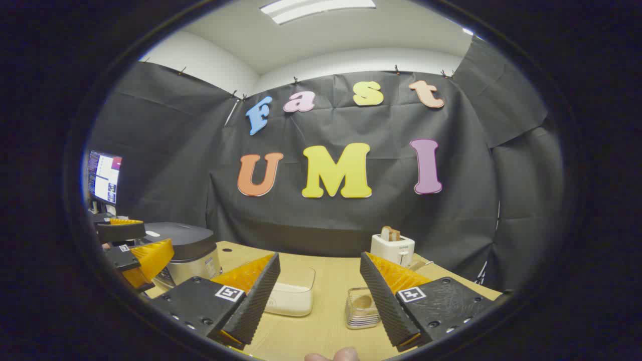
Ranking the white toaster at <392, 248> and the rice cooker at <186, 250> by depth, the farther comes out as the white toaster.
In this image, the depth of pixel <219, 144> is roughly 109.3 cm.
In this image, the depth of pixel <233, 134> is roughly 109.4 cm.
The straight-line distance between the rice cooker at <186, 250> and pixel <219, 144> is 116.1 cm.
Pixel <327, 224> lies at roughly 79.4 cm from the camera.
